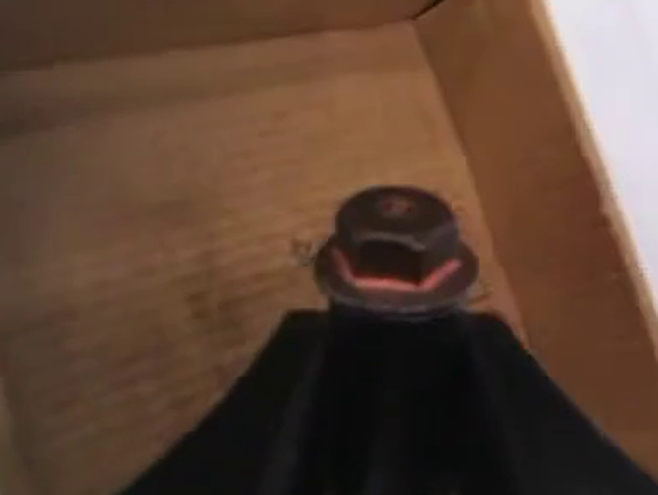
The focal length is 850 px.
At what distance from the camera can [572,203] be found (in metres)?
0.217

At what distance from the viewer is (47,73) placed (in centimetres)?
19.4

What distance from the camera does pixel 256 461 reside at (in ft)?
0.268

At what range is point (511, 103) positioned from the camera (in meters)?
0.224

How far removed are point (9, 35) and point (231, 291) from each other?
2.96 inches

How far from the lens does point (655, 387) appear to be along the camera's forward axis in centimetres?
21.2

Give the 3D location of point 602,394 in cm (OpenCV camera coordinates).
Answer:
(7.1, 3.8, 22.3)

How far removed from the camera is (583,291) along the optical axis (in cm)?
22.1

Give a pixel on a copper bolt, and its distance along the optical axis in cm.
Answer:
[399, 255], 9.5 cm

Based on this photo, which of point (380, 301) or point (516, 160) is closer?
point (380, 301)

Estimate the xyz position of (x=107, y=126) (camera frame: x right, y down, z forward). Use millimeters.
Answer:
(-51, -28, 198)

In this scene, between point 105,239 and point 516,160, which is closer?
point 105,239

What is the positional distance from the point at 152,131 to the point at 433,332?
124 mm

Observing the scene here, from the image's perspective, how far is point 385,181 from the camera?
234 mm

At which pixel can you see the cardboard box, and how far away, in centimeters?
(179, 116), 20.8 centimeters

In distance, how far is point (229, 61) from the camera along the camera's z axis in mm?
217

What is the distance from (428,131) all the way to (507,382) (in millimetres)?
155

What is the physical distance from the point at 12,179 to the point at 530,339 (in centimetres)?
13.9

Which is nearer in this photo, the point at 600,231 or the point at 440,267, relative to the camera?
the point at 440,267
